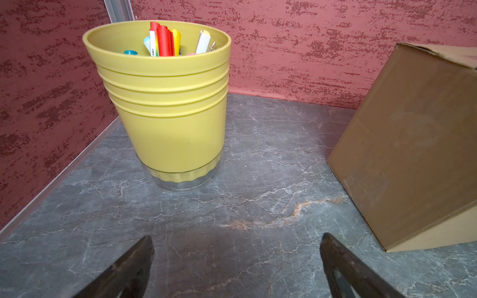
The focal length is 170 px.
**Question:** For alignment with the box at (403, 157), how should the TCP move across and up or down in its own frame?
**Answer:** right: 16.6 centimeters, then up: 0.5 centimeters

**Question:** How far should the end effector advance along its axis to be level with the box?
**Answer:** 8.0 centimeters

